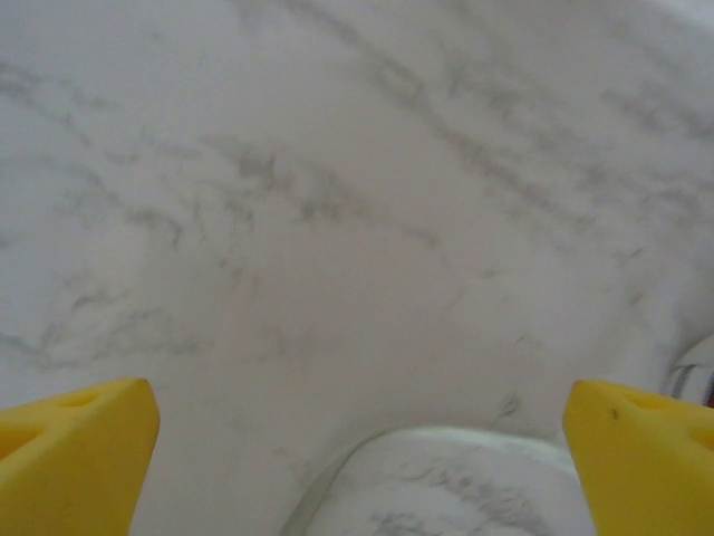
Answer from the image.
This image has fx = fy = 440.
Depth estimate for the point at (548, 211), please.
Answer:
Approximately 27.8 cm.
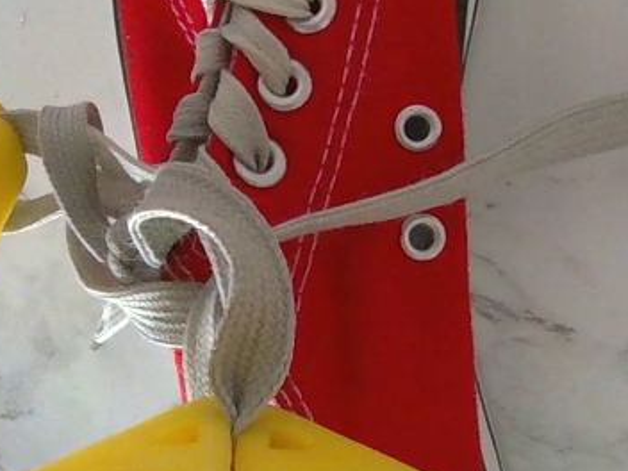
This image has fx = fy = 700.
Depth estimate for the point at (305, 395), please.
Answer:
Approximately 13.1 cm.
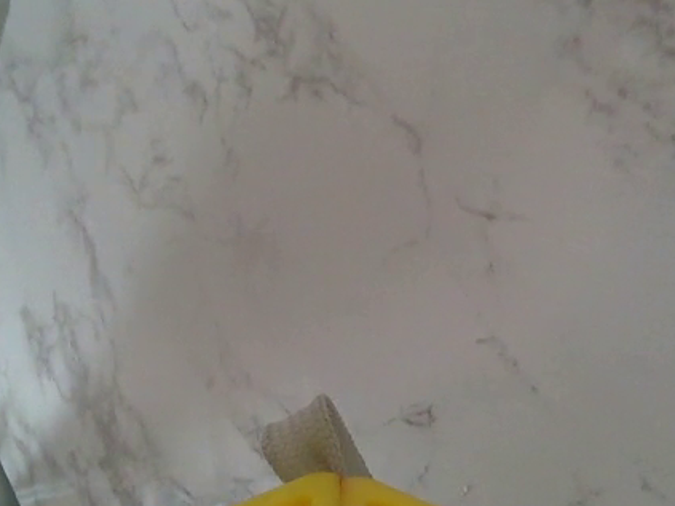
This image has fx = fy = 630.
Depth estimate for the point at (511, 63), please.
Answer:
Approximately 19.5 cm.
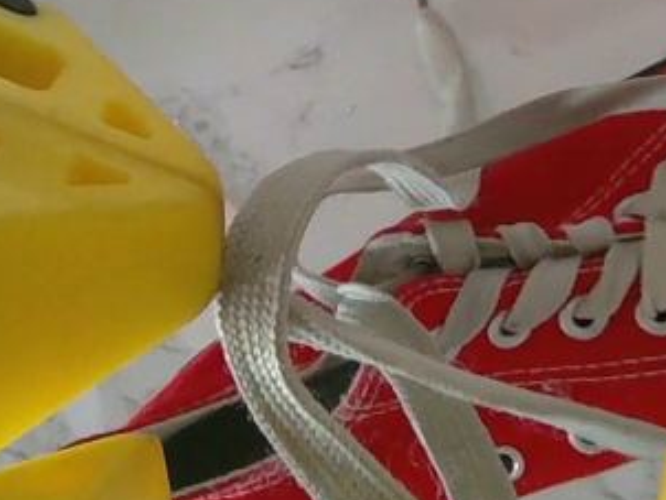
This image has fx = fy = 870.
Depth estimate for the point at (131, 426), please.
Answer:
Approximately 20.7 cm.
